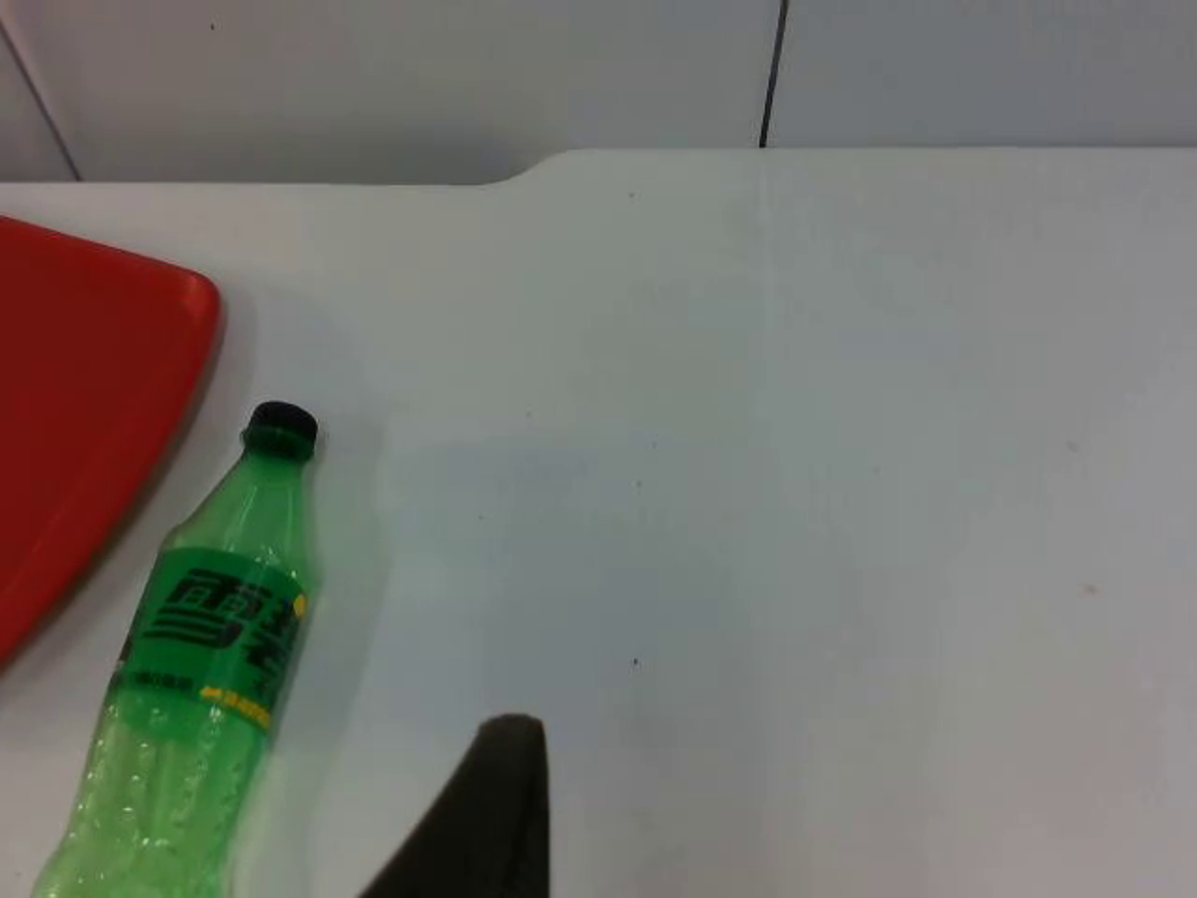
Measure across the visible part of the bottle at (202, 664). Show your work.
Physical size ≈ 6.4 cm
Edges: (126, 637), (285, 695)
Size in the image = sqrt((285 - 126)^2 + (695 - 637)^2) = 169 px
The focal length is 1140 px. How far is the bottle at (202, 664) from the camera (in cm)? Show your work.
Depth = focal length * physical size / size in the image = 1140 * 6.4 / 169 = 43.2 cm
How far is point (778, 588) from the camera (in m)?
0.50
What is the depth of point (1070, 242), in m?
0.61
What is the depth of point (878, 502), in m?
0.53
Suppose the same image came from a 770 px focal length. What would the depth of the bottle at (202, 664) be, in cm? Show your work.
Depth = focal length * physical size / size in the image = 770 * 6.4 / 169 = 29.2 cm
